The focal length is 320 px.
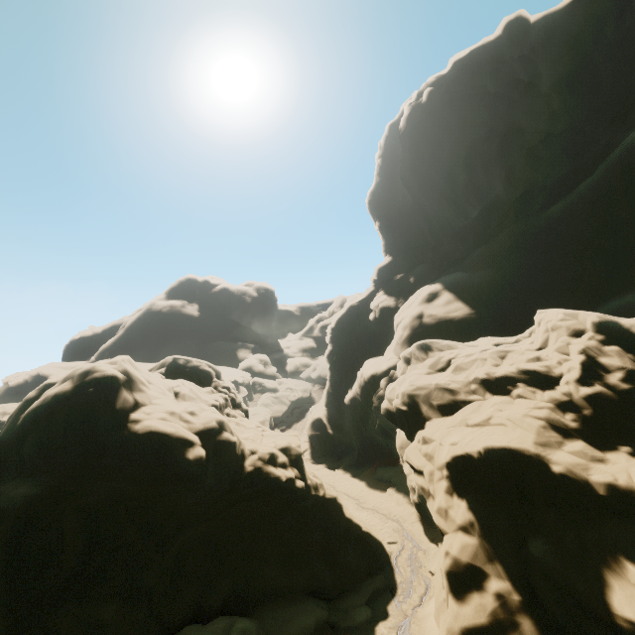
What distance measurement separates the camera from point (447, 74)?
35938 mm

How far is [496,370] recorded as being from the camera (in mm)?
14680

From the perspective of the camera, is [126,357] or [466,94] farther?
[466,94]

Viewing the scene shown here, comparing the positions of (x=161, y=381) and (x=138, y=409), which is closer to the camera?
(x=138, y=409)

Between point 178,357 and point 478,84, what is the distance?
39932 millimetres

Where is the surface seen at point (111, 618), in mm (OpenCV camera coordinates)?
(-6398, 9358, 9867)

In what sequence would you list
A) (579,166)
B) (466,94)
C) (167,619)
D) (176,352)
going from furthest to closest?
(176,352) → (466,94) → (579,166) → (167,619)

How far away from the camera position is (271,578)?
43.3 feet

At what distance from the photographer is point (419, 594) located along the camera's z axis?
14812 mm

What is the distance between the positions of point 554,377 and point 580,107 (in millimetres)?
34294

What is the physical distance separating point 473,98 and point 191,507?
4247cm

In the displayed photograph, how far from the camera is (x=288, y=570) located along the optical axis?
1366cm

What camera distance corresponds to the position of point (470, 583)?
31.4ft

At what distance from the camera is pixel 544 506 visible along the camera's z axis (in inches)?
405

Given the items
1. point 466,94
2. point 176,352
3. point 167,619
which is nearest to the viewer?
point 167,619

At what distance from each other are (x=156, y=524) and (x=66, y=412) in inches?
192

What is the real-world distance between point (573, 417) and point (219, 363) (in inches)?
2911

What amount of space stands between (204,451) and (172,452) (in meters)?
1.10

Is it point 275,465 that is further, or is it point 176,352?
point 176,352

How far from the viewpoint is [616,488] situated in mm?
9328

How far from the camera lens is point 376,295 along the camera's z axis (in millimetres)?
41844

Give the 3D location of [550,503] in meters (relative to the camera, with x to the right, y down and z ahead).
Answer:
(7.48, 5.98, 10.21)

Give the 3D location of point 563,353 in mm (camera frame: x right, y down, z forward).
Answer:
(10115, 1492, 13078)
